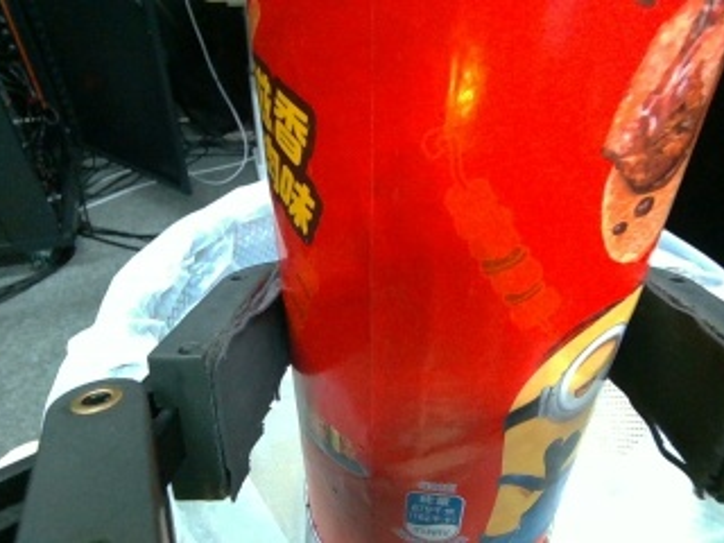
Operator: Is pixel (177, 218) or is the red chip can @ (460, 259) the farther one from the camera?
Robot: Pixel (177, 218).
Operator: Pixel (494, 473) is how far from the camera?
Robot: 7.8 cm.
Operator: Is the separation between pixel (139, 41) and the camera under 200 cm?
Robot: Yes.
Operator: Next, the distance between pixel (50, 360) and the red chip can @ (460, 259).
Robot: 141.3 cm.
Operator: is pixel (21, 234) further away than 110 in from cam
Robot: No.
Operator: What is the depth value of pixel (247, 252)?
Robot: 21.6 cm.
